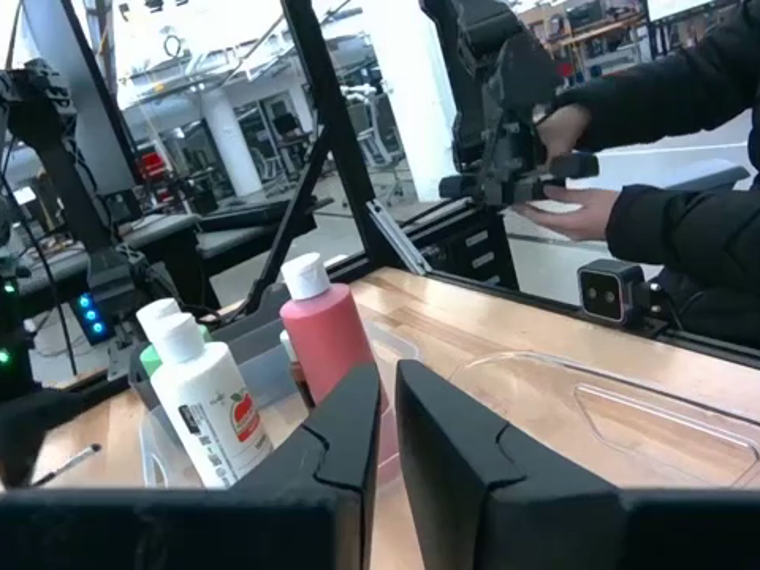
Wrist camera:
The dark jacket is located 44 cm from the end effector's fingertips.
